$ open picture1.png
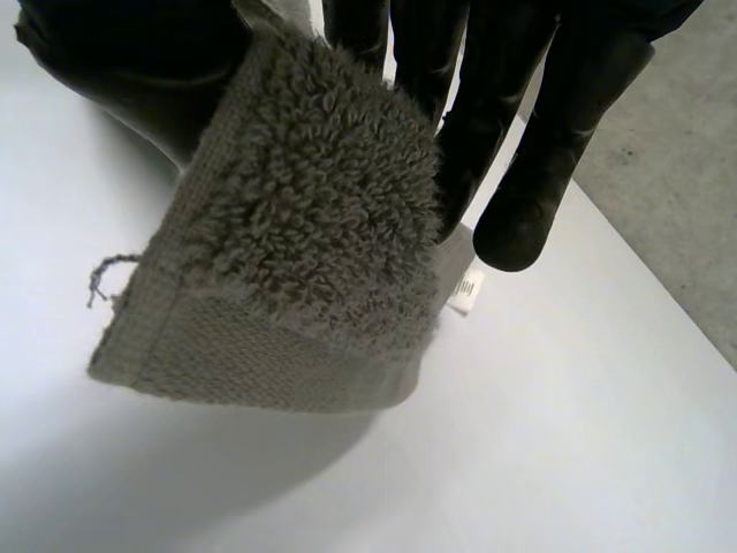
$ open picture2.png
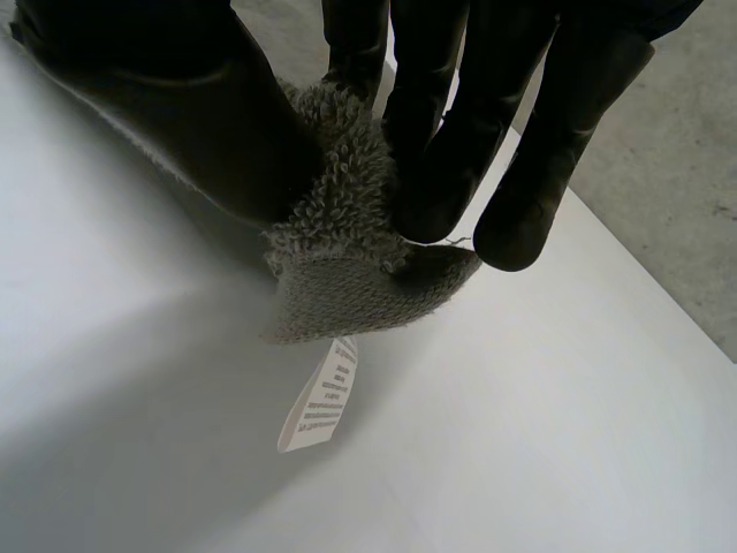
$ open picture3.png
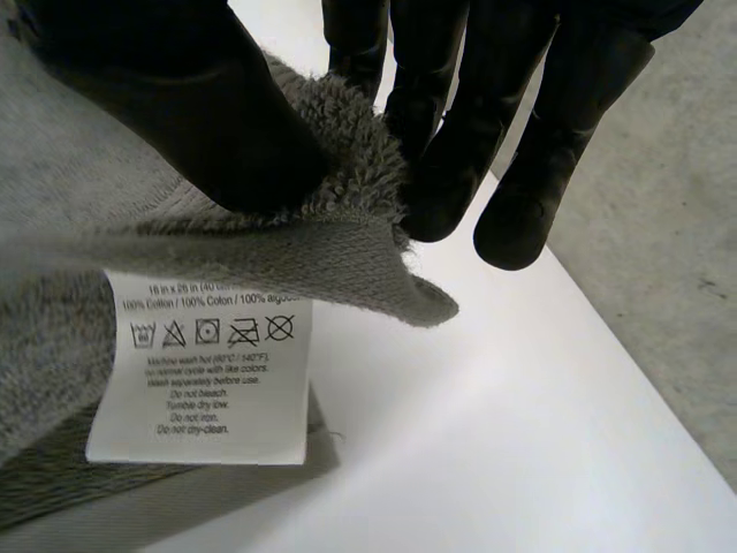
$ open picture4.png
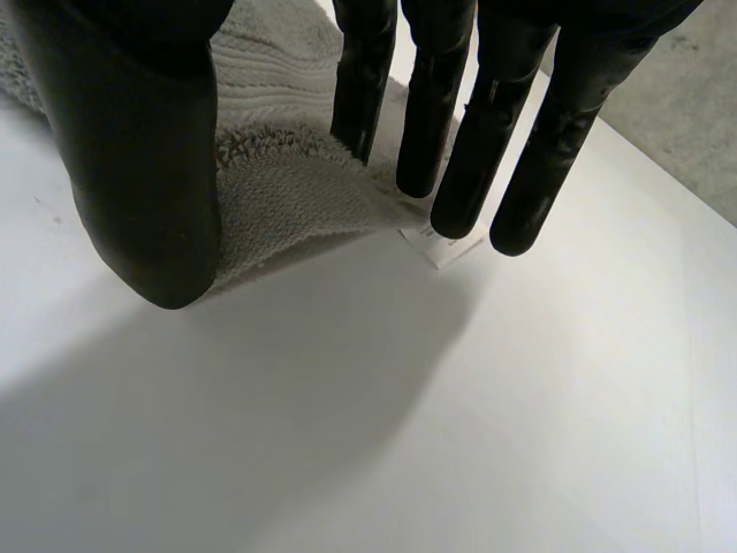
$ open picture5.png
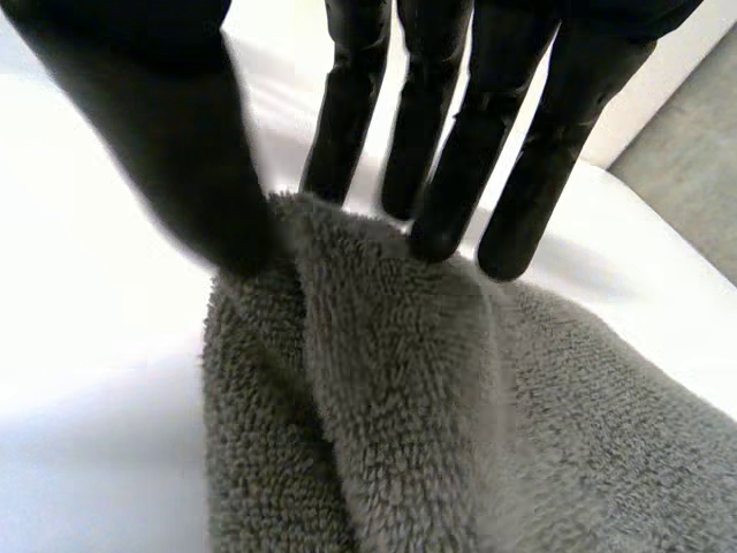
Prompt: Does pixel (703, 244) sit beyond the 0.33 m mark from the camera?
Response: Yes.

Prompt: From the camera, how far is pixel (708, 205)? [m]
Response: 0.672 m.

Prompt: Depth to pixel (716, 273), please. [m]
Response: 0.629 m.

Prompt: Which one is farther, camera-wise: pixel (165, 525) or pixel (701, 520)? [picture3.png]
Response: Pixel (701, 520).

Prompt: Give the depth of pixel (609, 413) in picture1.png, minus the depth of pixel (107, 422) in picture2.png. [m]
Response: 0.226 m.

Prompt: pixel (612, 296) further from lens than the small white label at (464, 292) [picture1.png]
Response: Yes.

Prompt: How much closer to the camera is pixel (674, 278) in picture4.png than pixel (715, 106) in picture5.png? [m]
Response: 0.376 m.

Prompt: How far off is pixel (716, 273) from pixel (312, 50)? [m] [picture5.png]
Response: 0.671 m.

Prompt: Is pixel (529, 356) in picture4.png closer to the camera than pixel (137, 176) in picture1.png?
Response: Yes.

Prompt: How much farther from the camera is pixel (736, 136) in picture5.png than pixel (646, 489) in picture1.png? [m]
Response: 0.312 m.

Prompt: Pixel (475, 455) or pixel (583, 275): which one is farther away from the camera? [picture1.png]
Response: Pixel (583, 275).

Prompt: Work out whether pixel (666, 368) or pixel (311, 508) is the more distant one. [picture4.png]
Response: Pixel (666, 368).

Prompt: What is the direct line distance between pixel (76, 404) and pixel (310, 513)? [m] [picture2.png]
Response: 0.090 m.

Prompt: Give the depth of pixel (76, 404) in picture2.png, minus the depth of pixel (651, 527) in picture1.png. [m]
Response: -0.175 m.

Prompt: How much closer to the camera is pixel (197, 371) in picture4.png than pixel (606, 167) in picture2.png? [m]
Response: 0.470 m.

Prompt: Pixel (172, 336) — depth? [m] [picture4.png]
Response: 0.121 m.

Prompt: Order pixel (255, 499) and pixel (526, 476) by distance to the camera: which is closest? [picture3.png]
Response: Pixel (255, 499).

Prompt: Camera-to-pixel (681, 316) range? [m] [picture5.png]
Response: 0.491 m.

